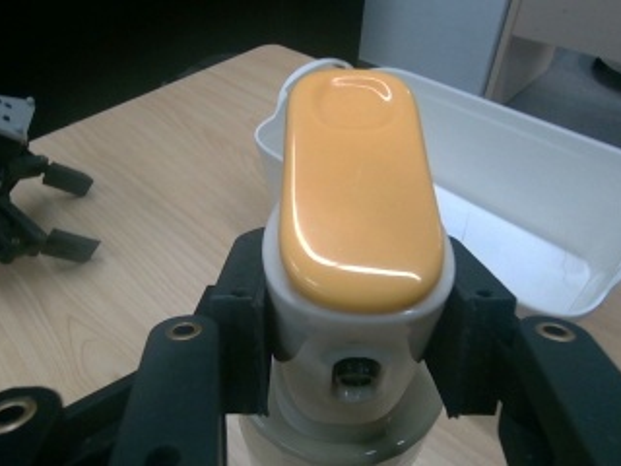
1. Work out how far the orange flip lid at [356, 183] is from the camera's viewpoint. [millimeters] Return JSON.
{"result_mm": 78}
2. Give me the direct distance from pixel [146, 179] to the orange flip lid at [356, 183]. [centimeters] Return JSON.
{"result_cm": 41.1}
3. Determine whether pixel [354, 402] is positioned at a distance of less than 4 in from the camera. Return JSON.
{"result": true}
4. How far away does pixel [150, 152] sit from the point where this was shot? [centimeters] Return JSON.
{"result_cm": 47.9}
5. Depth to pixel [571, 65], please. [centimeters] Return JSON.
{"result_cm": 192.7}
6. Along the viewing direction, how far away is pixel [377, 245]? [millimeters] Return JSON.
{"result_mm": 71}
